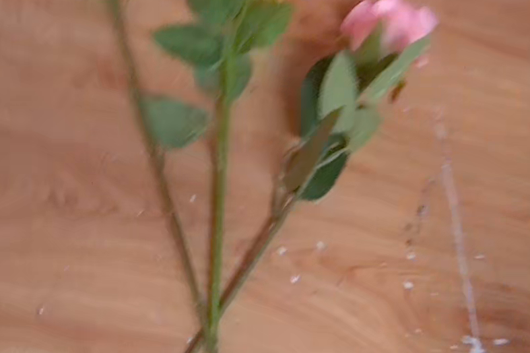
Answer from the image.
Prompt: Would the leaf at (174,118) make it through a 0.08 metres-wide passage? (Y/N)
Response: Y.

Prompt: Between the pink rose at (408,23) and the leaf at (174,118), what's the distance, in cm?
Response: Approx. 17.3 centimetres.

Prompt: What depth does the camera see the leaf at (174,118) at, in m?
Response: Approx. 0.300 metres.

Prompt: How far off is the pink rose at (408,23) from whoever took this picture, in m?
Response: Approx. 0.314 metres.

